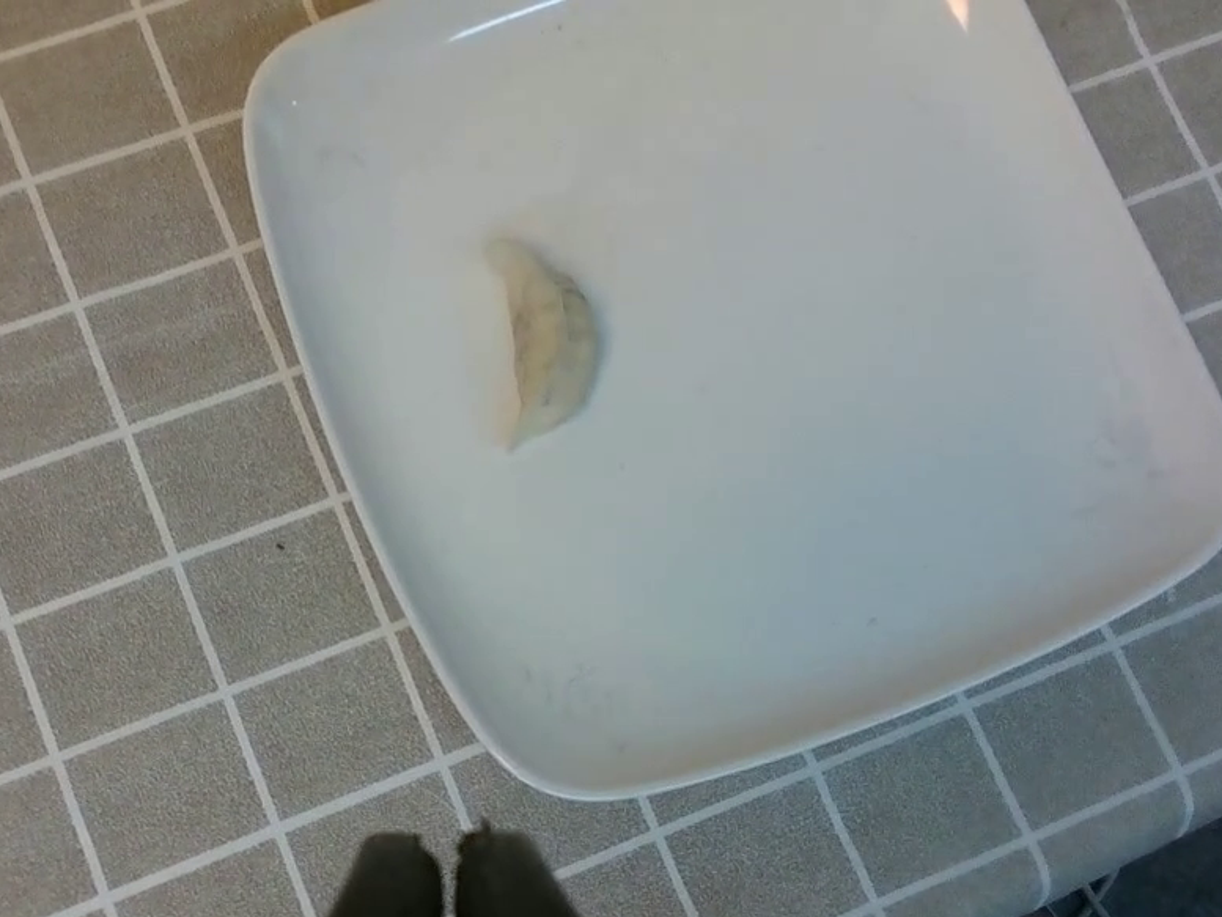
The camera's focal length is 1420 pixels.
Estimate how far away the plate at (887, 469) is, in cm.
41.2
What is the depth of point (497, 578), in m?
0.389
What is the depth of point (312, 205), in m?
0.397
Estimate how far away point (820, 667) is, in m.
0.392
